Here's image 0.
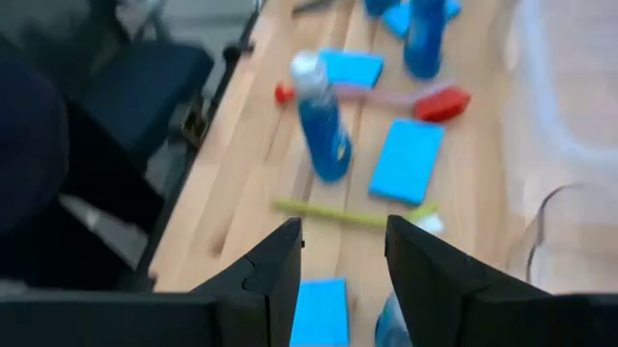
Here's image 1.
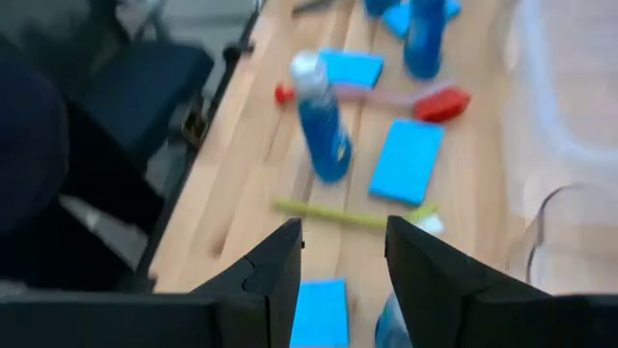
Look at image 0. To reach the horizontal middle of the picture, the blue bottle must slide left.
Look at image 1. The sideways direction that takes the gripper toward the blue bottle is right.
